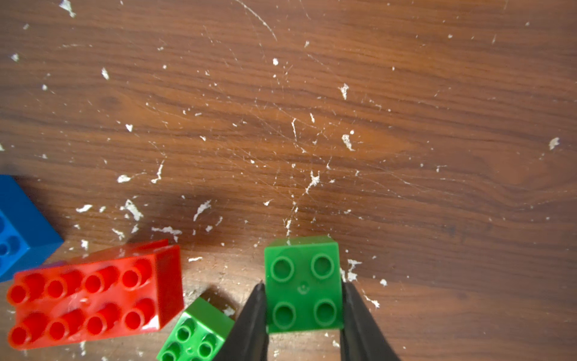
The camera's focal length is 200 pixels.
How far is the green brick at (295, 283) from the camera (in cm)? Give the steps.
True size ≈ 3.1 cm
Edge pixels: (265, 286), (341, 281)
Apparent size = √((341 − 265)² + (286 − 281)²) = 76 px
Depth = focal length × true size ÷ apparent size = 200 × 3.1 ÷ 76 = 8.2 cm
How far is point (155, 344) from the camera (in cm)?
14.7
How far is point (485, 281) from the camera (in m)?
0.146
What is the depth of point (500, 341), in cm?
14.3
